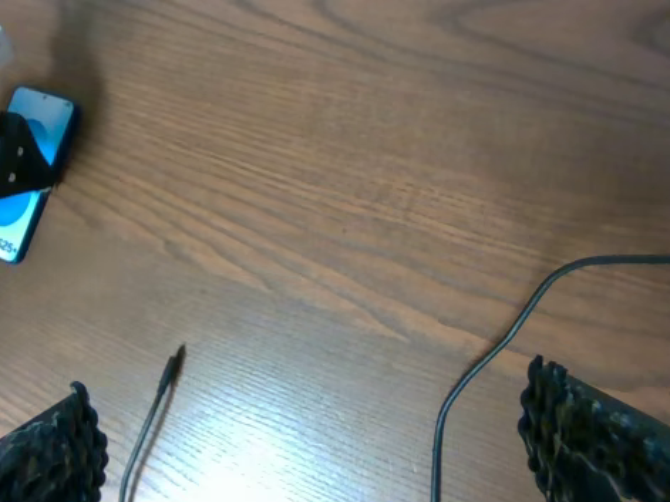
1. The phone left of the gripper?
Yes.
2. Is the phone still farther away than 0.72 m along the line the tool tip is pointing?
No.
